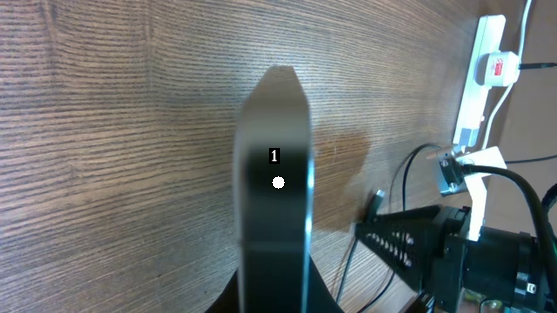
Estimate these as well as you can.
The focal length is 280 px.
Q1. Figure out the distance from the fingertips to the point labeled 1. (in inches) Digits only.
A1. 2.1

